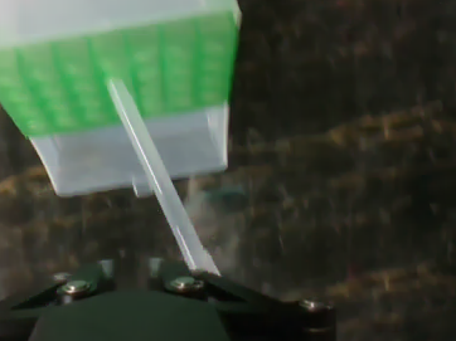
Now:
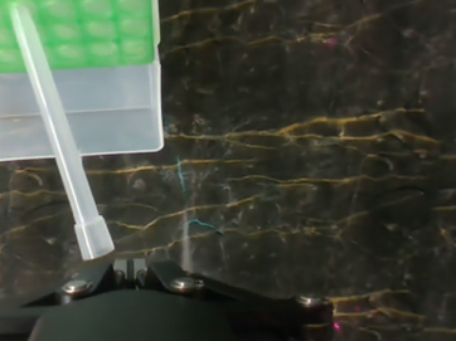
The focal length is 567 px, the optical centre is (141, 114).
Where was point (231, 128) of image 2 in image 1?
[282, 137]
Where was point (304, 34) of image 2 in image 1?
[346, 48]
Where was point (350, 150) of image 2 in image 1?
[394, 144]
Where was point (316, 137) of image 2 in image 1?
[362, 136]
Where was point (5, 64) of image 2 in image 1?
[92, 121]
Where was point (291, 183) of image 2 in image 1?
[342, 179]
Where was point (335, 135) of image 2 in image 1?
[380, 132]
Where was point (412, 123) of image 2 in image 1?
[449, 115]
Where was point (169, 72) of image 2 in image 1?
hidden
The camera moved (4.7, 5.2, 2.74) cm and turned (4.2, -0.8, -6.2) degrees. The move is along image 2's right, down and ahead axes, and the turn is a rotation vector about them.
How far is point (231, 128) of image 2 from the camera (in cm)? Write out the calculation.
Same point in image 1: (282, 137)
Lens distortion: small
Corrected for the turn = (282, 137) rotated by (-4.2, 0.8, 6.2) degrees = (286, 195)
Parallax in y = 195 - 128 = 67 px
Pixels from centre = 195 - 114 = 81 px
Depth = (focal length * move down - pixels from centre * move ahead) / parallax = (567 * 5.2 - 81 * 2.74) / 67 = (2948.4 - 221.94) / 67 = 2726.46 / 67 = 40.7 cm
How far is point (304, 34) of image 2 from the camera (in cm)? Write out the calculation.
Same point in image 1: (346, 48)
Lens distortion: small
Corrected for the turn = (346, 48) rotated by (-4.2, 0.8, 6.2) degrees = (358, 112)
Parallax in y = 112 - 34 = 78 px
Pixels from centre = 112 - 114 = -2 px
Depth = (focal length * move down - pixels from centre * move ahead) / parallax = (567 * 5.2 - (-2) * 2.74) / 78 = (2948.4 - (-5.48)) / 78 = 2953.88 / 78 = 37.9 cm
